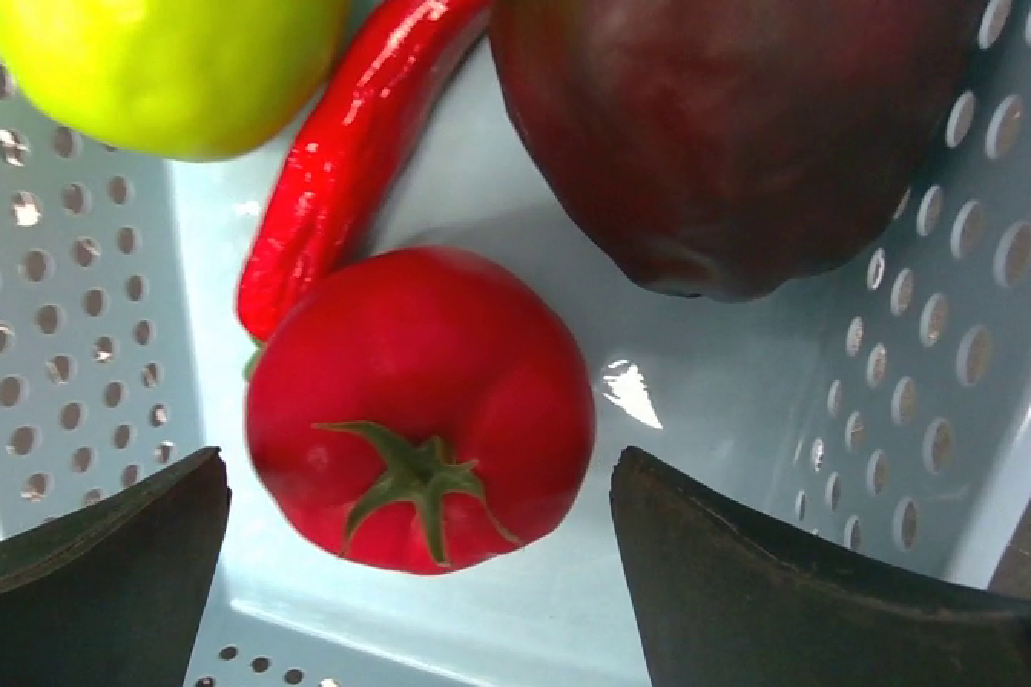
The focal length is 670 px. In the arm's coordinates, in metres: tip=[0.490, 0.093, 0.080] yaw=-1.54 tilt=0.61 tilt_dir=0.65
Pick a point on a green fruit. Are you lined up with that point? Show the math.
Green fruit: at (158, 62)
Where the gripper would land if lowered vertically: (417, 459)
Error right in the image ≈ -0.046 m
Error up in the image ≈ 0.081 m
Image right, in the arm's axes = (cos(yaw), sin(yaw)) = (cos(-1.54), sin(-1.54)) = (0.031, -1.000)
Image up, in the arm's axes = (-sin(yaw), cos(yaw)) = (1.000, 0.031)
Move = error right × image right + error up × image up = -0.046 × (0.031, -1.000) + 0.081 × (1.000, 0.031) = (0.080, 0.049) m
Goal = tip + move = (0.490, 0.093) + (0.080, 0.049) = (0.570, 0.142) m
Length of the move = √(0.080² + 0.049²) = 0.094 m
Lined up (within 0.02 m)? 0.094 ≥ 0.02, so no
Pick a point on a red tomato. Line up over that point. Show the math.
Red tomato: at (419, 407)
Where the gripper would land if lowered vertically: (417, 459)
Error right in the image ≈ 0.005 m
Error up in the image ≈ 0.019 m
Image right, in the arm's axes = (cos(yaw), sin(yaw)) = (cos(-1.54), sin(-1.54)) = (0.031, -1.000)
Image up, in the arm's axes = (-sin(yaw), cos(yaw)) = (1.000, 0.031)
Move = error right × image right + error up × image up = 0.005 × (0.031, -1.000) + 0.019 × (1.000, 0.031) = (0.019, -0.004) m
Goal = tip + move = (0.490, 0.093) + (0.019, -0.004) = (0.509, 0.089) m
Length of the move = √(0.019² + (-0.004)²) = 0.019 m
Lined up to begin with (within 0.02 m)? 0.019 < 0.02, so yes
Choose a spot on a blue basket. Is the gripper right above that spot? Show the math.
Blue basket: at (36, 276)
Where the gripper would land if lowered vertically: (417, 459)
Error right in the image ≈ -0.109 m
Error up in the image ≈ 0.032 m
Image right, in the arm's axes = (cos(yaw), sin(yaw)) = (cos(-1.54), sin(-1.54)) = (0.031, -1.000)
Image up, in the arm's axes = (-sin(yaw), cos(yaw)) = (1.000, 0.031)
Move = error right × image right + error up × image up = -0.109 × (0.031, -1.000) + 0.032 × (1.000, 0.031) = (0.029, 0.110) m
Goal = tip + move = (0.490, 0.093) + (0.029, 0.110) = (0.519, 0.203) m
Length of the move = √(0.029² + 0.110²) = 0.114 m
Lined up (within 0.02 m)? 0.114 ≥ 0.02, so no
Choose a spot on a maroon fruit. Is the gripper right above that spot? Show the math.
Maroon fruit: at (726, 123)
Where the gripper would land if lowered vertically: (417, 459)
Error right in the image ≈ 0.052 m
Error up in the image ≈ 0.071 m
Image right, in the arm's axes = (cos(yaw), sin(yaw)) = (cos(-1.54), sin(-1.54)) = (0.031, -1.000)
Image up, in the arm's axes = (-sin(yaw), cos(yaw)) = (1.000, 0.031)
Move = error right × image right + error up × image up = 0.052 × (0.031, -1.000) + 0.071 × (1.000, 0.031) = (0.073, -0.050) m
Goal = tip + move = (0.490, 0.093) + (0.073, -0.050) = (0.563, 0.043) m
Length of the move = √(0.073² + (-0.050)²) = 0.088 m
Lined up (within 0.02 m)? 0.088 ≥ 0.02, so no
